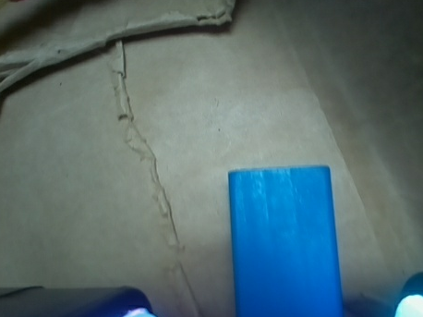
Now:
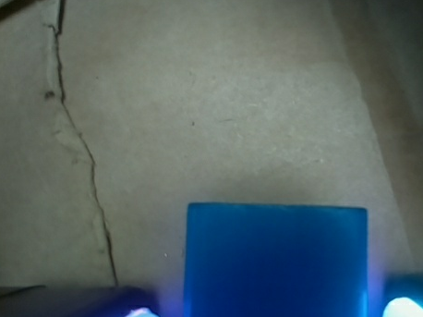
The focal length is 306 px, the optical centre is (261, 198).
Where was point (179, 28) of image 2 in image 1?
[205, 72]
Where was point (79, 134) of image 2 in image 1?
[145, 141]
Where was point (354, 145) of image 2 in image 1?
[319, 136]
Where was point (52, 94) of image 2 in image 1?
[125, 116]
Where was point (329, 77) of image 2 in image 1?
[300, 96]
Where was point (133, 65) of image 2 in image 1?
[177, 96]
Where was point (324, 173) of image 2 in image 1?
[302, 154]
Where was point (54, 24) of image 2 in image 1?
[121, 71]
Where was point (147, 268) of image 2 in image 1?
[196, 223]
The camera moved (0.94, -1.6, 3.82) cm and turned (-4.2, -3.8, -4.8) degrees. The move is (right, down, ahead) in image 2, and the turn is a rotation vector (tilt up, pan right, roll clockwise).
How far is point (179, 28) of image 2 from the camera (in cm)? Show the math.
Same point in image 1: (205, 72)
Lens distortion: too large to triangulate
Depth by eye ~ 6.5 cm
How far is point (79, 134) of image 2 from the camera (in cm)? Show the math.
Same point in image 1: (145, 141)
Lens distortion: too large to triangulate
Depth by eye ~ 6.6 cm
